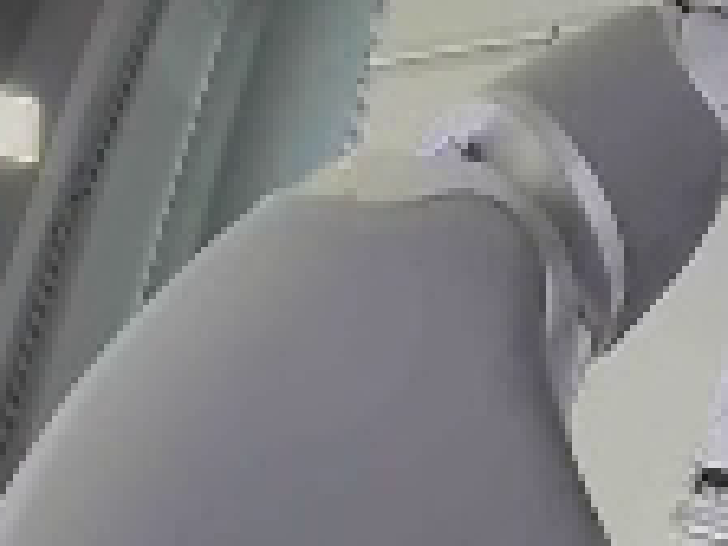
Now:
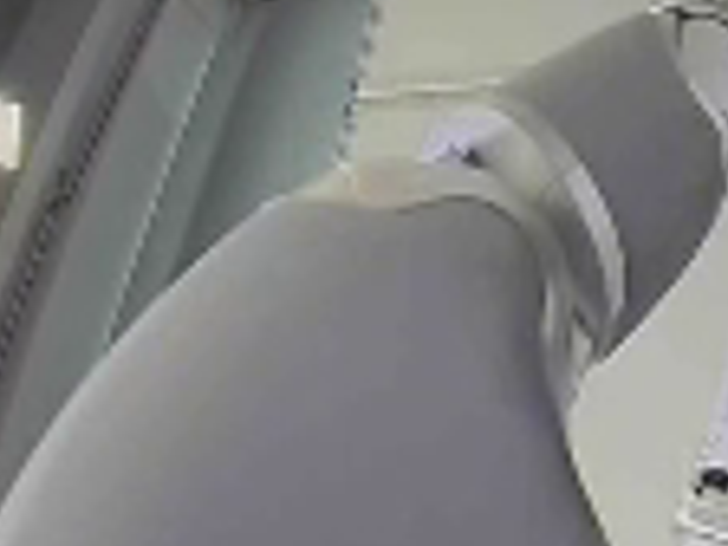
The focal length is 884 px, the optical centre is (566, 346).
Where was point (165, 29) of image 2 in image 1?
[175, 16]
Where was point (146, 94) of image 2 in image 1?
[159, 82]
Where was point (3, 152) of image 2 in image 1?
[21, 148]
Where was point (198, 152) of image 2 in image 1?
[213, 136]
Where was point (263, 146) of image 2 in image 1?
[278, 124]
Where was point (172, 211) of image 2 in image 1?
[190, 195]
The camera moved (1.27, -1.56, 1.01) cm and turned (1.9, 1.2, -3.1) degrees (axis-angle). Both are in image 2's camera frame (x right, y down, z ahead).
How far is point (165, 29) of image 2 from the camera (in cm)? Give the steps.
Match in image 1: (175, 16)
Lens distortion: too large to triangulate
Depth: about 200.6 cm
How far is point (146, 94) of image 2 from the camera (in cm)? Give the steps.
Match in image 1: (159, 82)
Lens distortion: too large to triangulate
Depth: about 195.9 cm
